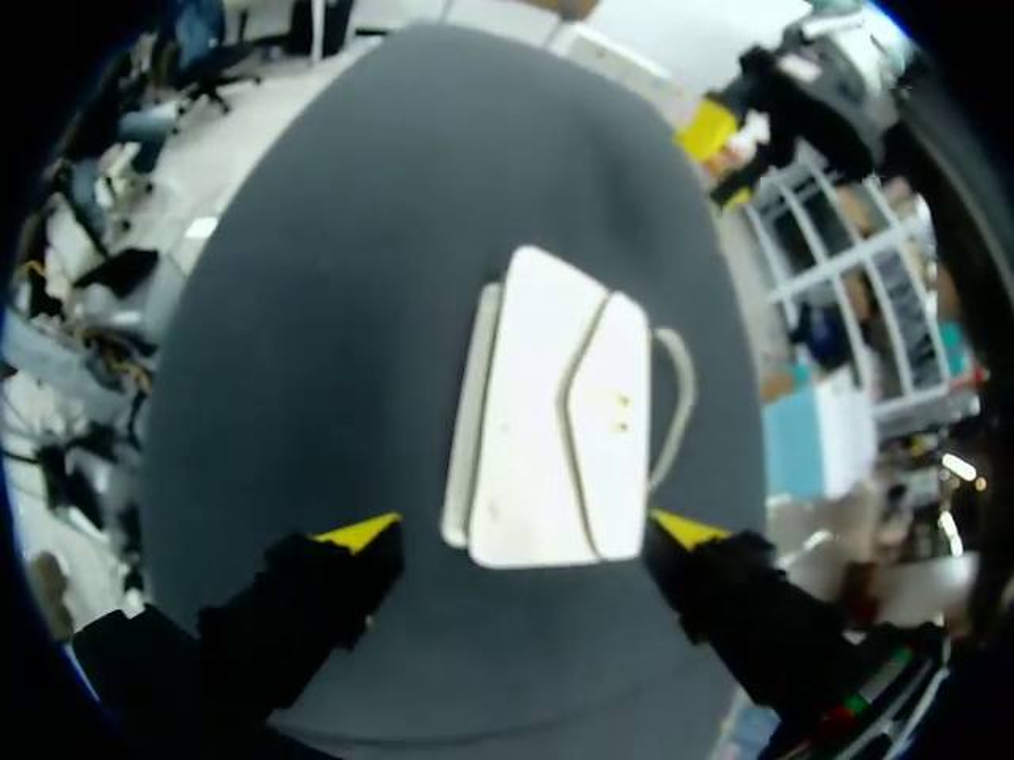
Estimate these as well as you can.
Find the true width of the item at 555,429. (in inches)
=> 5.3
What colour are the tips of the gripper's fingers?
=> Yellow
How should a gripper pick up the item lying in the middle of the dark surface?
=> Gently grip its opposite sides, without crushing it
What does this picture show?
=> A blurry wide-angle view shows a white, flat bag-like item with a flap and a curved strap lying on a dark grey surface between two gripper fingers, with a cluttered room around it.
